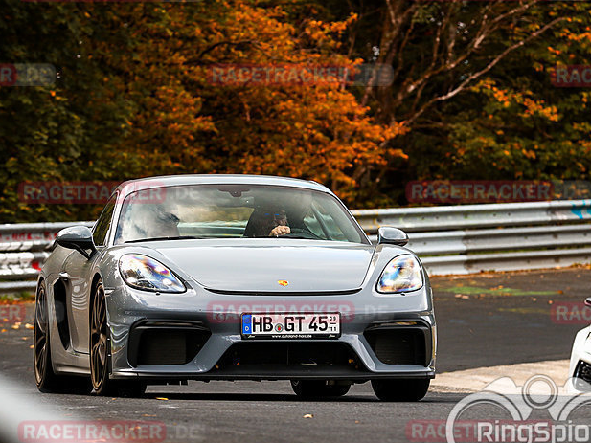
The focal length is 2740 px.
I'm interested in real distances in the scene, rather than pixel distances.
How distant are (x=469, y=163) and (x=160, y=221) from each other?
4889 centimetres

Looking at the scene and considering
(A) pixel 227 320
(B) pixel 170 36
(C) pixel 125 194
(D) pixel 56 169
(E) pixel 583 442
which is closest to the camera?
(E) pixel 583 442

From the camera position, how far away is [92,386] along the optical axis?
1840 centimetres

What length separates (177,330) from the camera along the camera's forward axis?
15.5 metres

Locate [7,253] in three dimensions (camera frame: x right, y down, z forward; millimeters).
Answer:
(-3709, 407, 35291)

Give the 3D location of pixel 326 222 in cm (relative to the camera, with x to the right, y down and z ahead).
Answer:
(20, 1, 1823)

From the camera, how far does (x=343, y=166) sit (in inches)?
2281

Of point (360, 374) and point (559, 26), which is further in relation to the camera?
point (559, 26)

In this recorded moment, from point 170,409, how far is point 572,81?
172 feet

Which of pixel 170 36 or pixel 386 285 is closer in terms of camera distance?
pixel 386 285

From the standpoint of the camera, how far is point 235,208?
1783cm

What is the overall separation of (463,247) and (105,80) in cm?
1283

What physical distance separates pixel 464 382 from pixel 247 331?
9445 millimetres

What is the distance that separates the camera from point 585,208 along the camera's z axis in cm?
4708

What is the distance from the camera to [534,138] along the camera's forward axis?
66.4 m

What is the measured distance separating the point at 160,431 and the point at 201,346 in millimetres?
3615

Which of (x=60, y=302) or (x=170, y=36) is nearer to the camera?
(x=60, y=302)

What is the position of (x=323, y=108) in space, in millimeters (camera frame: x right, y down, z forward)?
(577, -2348, 56962)

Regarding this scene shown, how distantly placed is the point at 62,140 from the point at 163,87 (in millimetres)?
7196

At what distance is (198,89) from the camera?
60030 mm

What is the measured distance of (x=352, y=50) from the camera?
73.4 m

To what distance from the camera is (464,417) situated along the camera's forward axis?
1346 cm

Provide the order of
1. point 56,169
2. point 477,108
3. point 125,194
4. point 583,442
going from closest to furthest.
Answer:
1. point 583,442
2. point 125,194
3. point 56,169
4. point 477,108
